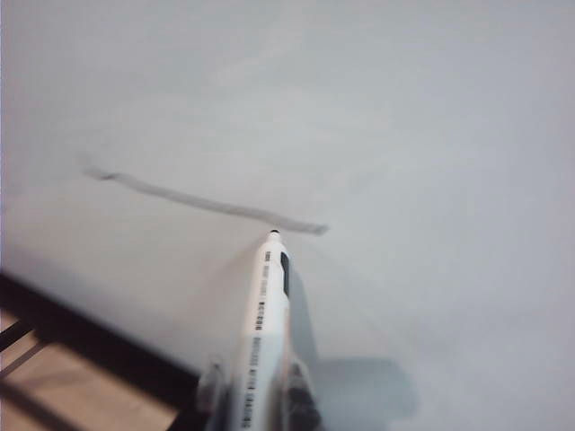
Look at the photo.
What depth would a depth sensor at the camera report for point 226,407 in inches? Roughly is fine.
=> approx. 3 inches
